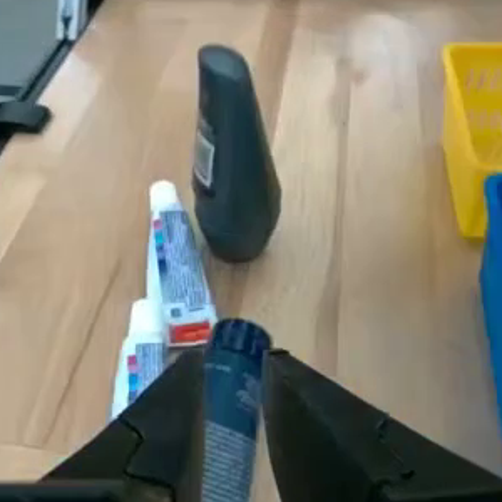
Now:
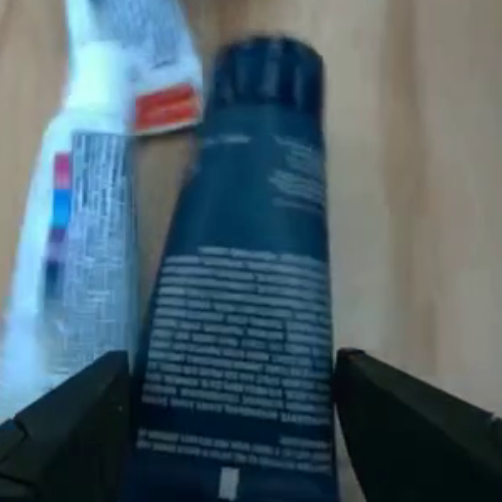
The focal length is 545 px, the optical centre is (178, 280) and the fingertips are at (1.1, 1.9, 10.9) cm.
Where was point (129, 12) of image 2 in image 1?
[180, 281]
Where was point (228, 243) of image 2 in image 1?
[215, 421]
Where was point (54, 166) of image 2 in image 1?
[127, 361]
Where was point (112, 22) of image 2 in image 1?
[170, 286]
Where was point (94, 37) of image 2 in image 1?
[159, 293]
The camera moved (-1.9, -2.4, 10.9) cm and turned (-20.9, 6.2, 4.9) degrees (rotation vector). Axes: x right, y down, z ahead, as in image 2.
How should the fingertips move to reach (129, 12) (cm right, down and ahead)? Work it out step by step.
Same point in image 1: (180, 281)
Lens distortion: small
Corrected for the turn = (180, 281) rotated by (20.9, -6.2, -4.9) degrees = (109, 75)
Parallax in y = 75 - 12 = 63 px
Pixels from centre = 75 - 280 = -205 px
Depth = (focal length * move down - pixels from centre * move ahead) / parallax = (545 * (-2.4) - (-205) * 10.9) / 63 = (-1308 - (-2234.5)) / 63 = 926.5 / 63 = 14.7 cm
Right of the camera = (x - centre x) * depth / focal length = (129 - 178) * 14.7 / 545 = -1.3 cm
Down from the camera = (y - centre y) * depth / focal length = (12 - 280) * 14.7 / 545 = -7.2 cm
Offset = (right, down, depth) - fingertips = (-1.3, -7.2, 14.7) - (1.1, 1.9, 10.9) = (-2.4, -9.1, 3.8) cm
Is that point where the fingertips would close? no
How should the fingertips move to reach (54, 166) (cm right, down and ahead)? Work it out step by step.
Same point in image 1: (127, 361)
Lens distortion: small, but there's too little parallax to triangulate reliably
Depth: about 11.9 cm
Right of the camera = (x - centre x) * depth / focal length = (54 - 178) * 11.9 / 545 = -2.7 cm
Down from the camera = (y - centre y) * depth / focal length = (166 - 280) * 11.9 / 545 = -2.5 cm
Offset = (right, down, depth) - fingertips = (-2.7, -2.5, 11.9) - (1.1, 1.9, 10.9) = (-3.8, -4.4, 1.0) cm
Is that point where the fingertips would close? no
